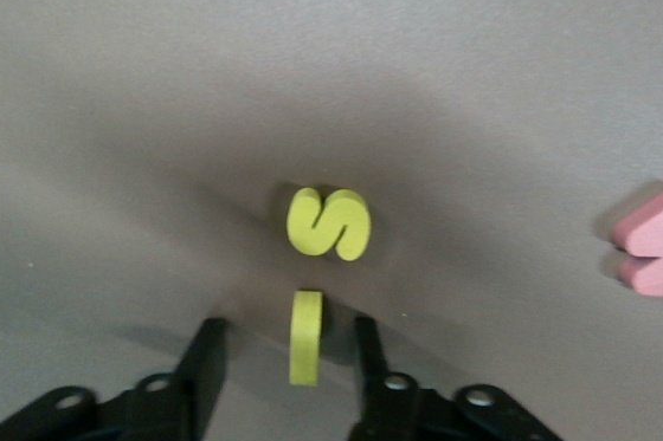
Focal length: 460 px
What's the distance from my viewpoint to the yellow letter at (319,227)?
Approximately 13.6 centimeters
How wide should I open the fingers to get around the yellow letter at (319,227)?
Approximately 2.4 centimeters
